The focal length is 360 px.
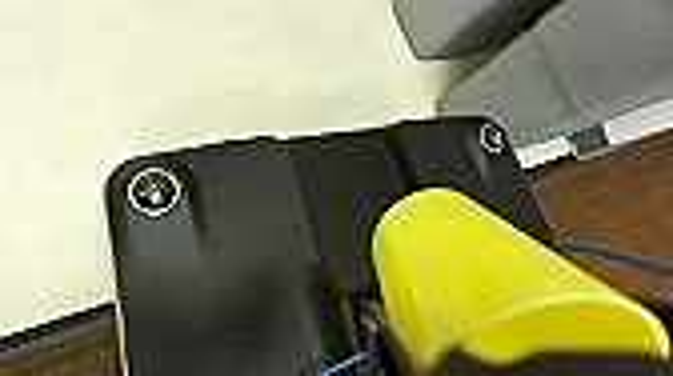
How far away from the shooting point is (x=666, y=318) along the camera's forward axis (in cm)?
11.0

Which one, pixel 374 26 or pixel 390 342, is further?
pixel 374 26

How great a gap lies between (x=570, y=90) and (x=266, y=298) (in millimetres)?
637

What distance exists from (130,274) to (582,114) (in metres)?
0.758

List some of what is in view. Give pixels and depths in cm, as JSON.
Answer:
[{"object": "yellow bowl", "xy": [490, 290], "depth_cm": 12.2}]

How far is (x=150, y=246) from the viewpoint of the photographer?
1.343ft

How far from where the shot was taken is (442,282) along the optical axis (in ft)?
0.449

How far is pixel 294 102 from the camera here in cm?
77.3

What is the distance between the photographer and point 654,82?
60.5 cm

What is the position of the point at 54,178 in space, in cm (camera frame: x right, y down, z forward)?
(-45.3, -1.6, 58.0)

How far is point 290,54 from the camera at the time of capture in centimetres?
83.0

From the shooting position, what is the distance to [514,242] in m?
0.143

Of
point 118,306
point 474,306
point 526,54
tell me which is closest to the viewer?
point 474,306

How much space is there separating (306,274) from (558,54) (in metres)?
0.604

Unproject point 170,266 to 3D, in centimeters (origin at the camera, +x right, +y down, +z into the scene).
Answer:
(-18.8, 8.9, 41.0)

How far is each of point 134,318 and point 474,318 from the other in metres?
0.385

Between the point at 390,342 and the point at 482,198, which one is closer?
the point at 390,342

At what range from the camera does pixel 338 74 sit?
0.885 metres
